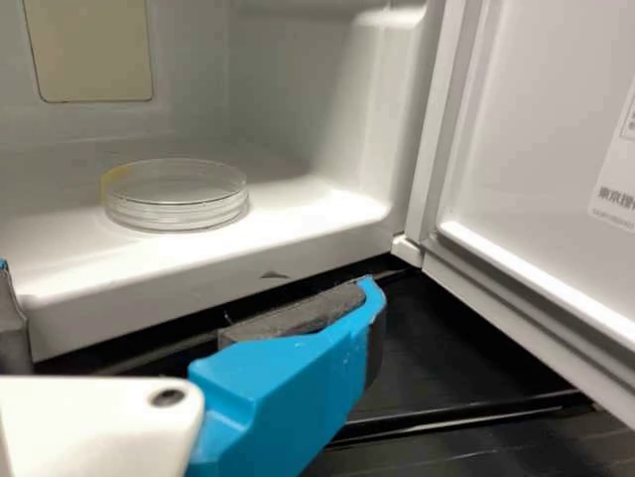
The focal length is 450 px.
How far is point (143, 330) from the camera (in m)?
0.26
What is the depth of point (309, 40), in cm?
37.7
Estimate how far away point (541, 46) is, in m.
0.21
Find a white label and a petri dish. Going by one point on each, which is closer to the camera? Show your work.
White label: at (611, 204), depth ≈ 19.3 cm
Petri dish: at (173, 194), depth ≈ 33.5 cm
Depths: 19.3 < 33.5
Closer: white label
